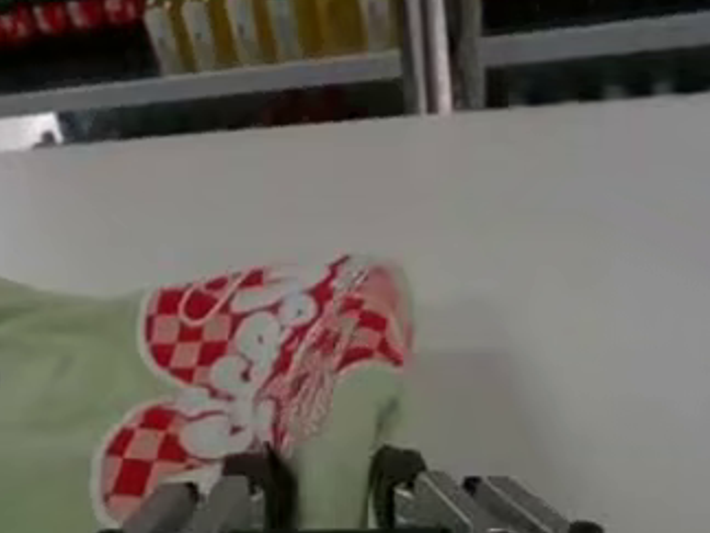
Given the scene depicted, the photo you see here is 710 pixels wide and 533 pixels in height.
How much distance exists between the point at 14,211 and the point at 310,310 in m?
0.419

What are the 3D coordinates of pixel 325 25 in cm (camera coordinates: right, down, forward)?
(-4.8, -37.2, 114.7)

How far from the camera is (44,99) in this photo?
130.4 centimetres

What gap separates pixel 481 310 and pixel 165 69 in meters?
1.013

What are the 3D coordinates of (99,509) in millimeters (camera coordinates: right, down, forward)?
(-92, 87, 250)

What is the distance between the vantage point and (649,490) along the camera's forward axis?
0.258 meters

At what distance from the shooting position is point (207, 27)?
3.898ft

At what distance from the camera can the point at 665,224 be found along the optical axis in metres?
0.412

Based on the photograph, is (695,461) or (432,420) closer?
(695,461)

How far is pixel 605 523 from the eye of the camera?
0.816ft

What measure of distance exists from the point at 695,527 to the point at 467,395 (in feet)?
0.333

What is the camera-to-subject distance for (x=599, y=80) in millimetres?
1243

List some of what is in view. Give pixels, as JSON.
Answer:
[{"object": "green fabric", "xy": [325, 479]}]

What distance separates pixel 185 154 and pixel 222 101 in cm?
84.9

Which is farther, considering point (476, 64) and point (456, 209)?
point (476, 64)

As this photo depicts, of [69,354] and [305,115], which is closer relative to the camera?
[69,354]

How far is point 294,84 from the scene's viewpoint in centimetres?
117.2

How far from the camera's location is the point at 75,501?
24.4cm
